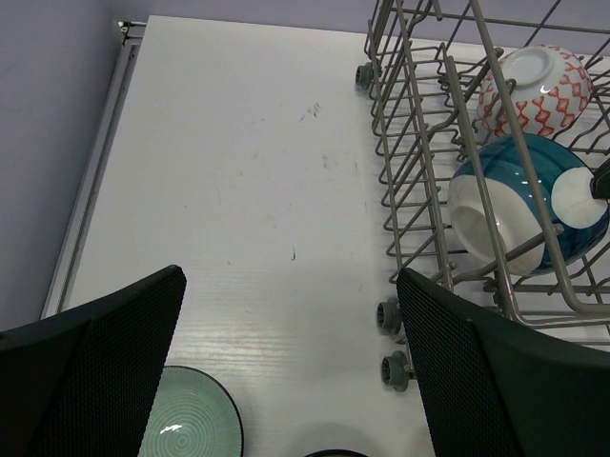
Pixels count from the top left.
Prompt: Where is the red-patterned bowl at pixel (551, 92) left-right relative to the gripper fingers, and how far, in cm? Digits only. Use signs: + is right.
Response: 26.6

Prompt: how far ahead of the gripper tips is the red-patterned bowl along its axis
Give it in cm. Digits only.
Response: 28.7

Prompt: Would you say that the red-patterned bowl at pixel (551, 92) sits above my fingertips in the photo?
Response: yes

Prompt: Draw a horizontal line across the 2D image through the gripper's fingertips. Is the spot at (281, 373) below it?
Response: yes

